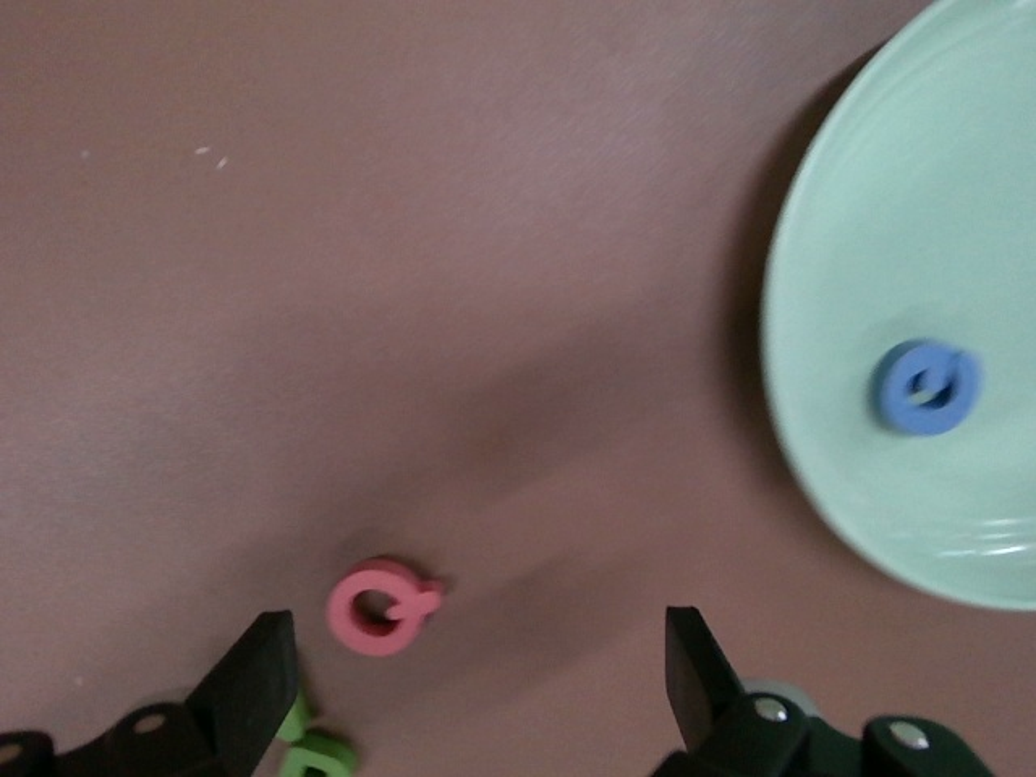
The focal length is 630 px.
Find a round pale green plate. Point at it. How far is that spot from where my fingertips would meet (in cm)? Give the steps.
Where the fingertips would meet: pixel (480, 619), depth ≈ 16.4 cm
Round pale green plate: pixel (904, 242), depth ≈ 19.9 cm
Ahead = object depth - fingertip depth = 19.9 - 16.4 = 3.5 cm
Right of the fingertips ≈ 13.4 cm
Down from the fingertips ≈ -10.8 cm
Straight-line distance = √(ahead² + right² + down²) = √(3.5² + 13.4² + (-10.8)²) = 17.6 cm
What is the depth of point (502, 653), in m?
0.227
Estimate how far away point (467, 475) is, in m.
0.213
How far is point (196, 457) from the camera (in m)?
0.209
